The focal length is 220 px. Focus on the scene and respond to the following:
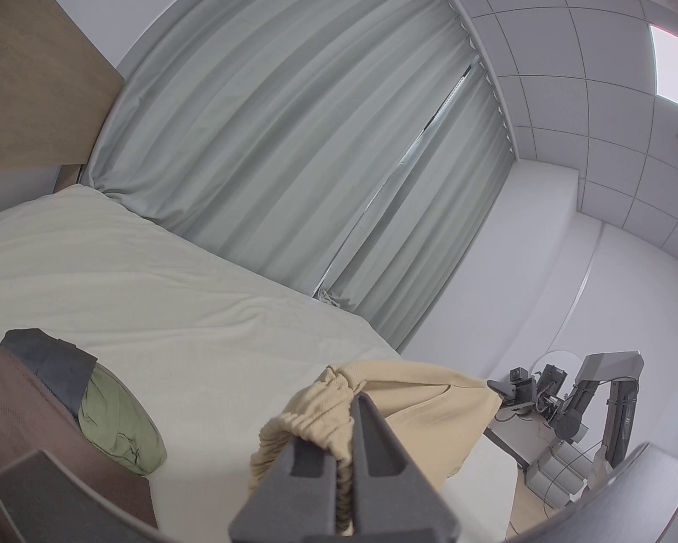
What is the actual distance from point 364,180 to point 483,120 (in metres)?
1.482

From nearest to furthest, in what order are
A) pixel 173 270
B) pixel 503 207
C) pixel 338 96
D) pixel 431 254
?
pixel 173 270, pixel 338 96, pixel 431 254, pixel 503 207

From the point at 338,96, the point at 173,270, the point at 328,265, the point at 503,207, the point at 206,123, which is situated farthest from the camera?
the point at 503,207

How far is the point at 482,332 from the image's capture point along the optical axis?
1.942 meters

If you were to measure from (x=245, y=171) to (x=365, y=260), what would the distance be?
0.934 m

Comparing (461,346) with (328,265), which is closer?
(328,265)

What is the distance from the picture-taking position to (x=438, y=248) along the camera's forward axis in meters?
1.879

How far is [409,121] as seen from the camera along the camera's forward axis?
1261mm

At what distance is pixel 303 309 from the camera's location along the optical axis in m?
1.127

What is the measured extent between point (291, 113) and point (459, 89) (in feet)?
4.690

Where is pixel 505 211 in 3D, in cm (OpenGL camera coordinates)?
(187.2, 68.5, -206.8)

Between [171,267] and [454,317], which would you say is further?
[454,317]

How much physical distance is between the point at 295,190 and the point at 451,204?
4.647 ft

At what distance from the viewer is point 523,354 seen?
1.718 m

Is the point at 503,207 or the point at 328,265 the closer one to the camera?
the point at 328,265

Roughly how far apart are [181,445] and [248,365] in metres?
0.267

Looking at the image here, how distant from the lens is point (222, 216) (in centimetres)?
100.2

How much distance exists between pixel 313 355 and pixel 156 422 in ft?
1.787

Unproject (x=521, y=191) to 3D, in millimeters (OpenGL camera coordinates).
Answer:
(2101, 933, -2013)

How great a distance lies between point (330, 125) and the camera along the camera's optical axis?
1.048m

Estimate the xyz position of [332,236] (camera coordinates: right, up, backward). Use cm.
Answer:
(-4.0, 22.0, -135.5)

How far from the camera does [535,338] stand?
1705mm

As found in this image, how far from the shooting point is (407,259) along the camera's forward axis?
5.818 feet
